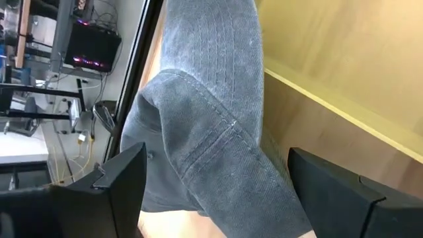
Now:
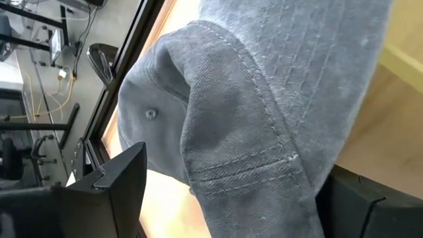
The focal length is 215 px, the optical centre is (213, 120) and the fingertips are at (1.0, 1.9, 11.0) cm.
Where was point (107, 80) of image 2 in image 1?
[110, 128]
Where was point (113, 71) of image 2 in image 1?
[114, 120]
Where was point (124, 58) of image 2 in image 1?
[122, 108]
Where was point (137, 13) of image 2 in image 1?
[126, 73]
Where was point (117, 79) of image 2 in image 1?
[119, 126]
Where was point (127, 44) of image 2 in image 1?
[123, 96]
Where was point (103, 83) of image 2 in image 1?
[108, 131]
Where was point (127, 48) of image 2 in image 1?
[123, 99]
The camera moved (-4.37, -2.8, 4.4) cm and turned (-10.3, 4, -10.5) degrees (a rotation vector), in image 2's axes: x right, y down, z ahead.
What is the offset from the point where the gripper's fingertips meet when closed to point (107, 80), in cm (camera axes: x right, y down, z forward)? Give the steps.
Match in image 1: (110, 128)
Lens distortion: small
Without the rotation = (110, 128) rotated by (10.3, -4, 10.5) degrees = (93, 67)
Disparity in x = 93 - 107 = -14 px
Pixels from centre = 93 - 213 = -120 px
Depth = (focal length × move right - pixels from centre × move ahead) / disparity = (215 × (-4.37) - (-120) × 4.4) / (-14) = (-939.55 - (-528)) / (-14) = -411.55 / (-14) = 29.4 cm
Right of the camera = (x - centre x) × depth / focal length = (107 - 213) × 29.4 / 215 = -14.5 cm
Down from the camera = (y - centre y) × depth / focal length = (80 - 120) × 29.4 / 215 = -5.5 cm
Offset = (right, down, depth) - fingertips = (-14.5, -5.5, 29.4) - (1.0, 1.9, 11.0) = (-15.5, -7.4, 18.4) cm
If I closed now, would that point be between the fingertips? no
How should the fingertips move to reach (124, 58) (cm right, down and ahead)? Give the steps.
Match in image 1: (122, 108)
Lens distortion: small
Without the rotation = (122, 108) rotated by (10.3, -4, 10.5) degrees = (108, 48)
Disparity in x = 108 - 124 = -16 px
Pixels from centre = 108 - 213 = -105 px
Depth = (focal length × move right - pixels from centre × move ahead) / disparity = (215 × (-4.37) - (-105) × 4.4) / (-16) = (-939.55 - (-462)) / (-16) = -477.55 / (-16) = 29.8 cm
Right of the camera = (x - centre x) × depth / focal length = (124 - 213) × 29.8 / 215 = -12.3 cm
Down from the camera = (y - centre y) × depth / focal length = (58 - 120) × 29.8 / 215 = -8.6 cm
Offset = (right, down, depth) - fingertips = (-12.3, -8.6, 29.8) - (1.0, 1.9, 11.0) = (-13.3, -10.5, 18.8) cm
If I closed now, would that point be between the fingertips? no
